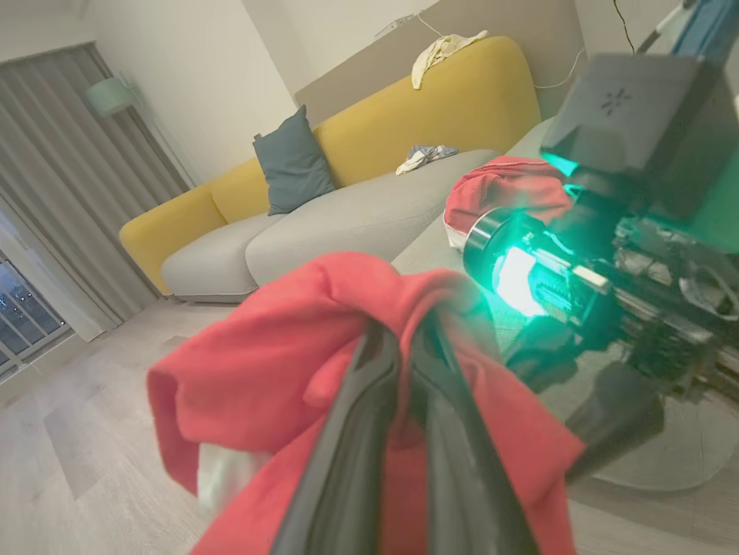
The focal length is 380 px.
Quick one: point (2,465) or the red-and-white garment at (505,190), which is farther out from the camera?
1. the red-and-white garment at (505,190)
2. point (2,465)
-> 2. point (2,465)
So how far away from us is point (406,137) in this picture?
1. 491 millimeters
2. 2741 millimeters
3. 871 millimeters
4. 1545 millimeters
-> 4. 1545 millimeters
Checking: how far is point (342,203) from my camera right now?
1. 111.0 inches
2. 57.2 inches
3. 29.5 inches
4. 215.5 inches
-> 2. 57.2 inches
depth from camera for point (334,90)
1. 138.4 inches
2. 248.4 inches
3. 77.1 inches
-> 3. 77.1 inches
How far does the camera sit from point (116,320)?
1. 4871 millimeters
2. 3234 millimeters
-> 2. 3234 millimeters
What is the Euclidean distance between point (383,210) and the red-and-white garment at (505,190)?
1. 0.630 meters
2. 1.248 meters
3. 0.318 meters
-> 1. 0.630 meters
